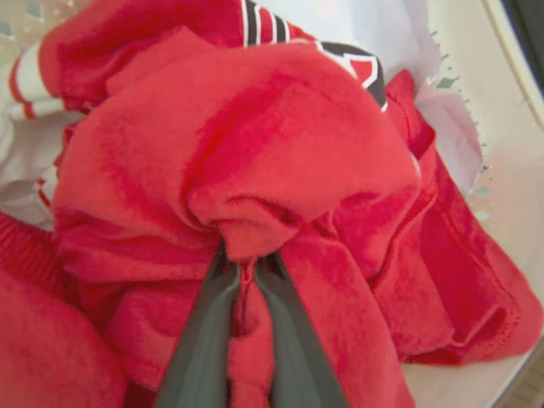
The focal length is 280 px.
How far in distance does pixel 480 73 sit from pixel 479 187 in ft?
0.206

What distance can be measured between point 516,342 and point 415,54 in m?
0.146

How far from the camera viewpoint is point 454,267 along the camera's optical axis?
14.9cm

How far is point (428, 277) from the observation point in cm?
14.2

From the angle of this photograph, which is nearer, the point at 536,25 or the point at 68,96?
the point at 68,96

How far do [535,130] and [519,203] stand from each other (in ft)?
0.124

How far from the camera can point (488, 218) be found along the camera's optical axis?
16.8 cm

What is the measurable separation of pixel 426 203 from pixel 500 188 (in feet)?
0.136

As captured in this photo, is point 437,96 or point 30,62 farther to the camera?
point 437,96

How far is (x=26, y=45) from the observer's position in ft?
0.306

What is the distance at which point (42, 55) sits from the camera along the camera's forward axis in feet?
0.291

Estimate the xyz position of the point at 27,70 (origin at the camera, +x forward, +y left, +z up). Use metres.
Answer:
(0.090, 0.088, 0.049)

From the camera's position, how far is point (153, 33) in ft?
0.350

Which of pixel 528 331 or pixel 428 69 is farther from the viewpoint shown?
pixel 428 69

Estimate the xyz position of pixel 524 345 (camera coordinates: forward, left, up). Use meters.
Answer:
(0.119, -0.105, -0.059)

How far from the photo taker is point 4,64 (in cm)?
9.2

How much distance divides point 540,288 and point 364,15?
160 millimetres

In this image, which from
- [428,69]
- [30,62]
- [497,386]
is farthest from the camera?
[428,69]

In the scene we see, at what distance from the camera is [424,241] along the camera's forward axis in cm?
16.3

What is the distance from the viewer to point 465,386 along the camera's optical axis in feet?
0.405

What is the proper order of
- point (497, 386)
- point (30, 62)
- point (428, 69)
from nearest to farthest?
point (30, 62), point (497, 386), point (428, 69)

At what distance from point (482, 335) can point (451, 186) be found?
3.54 inches

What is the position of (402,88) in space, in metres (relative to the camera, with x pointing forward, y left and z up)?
(0.164, -0.072, 0.064)
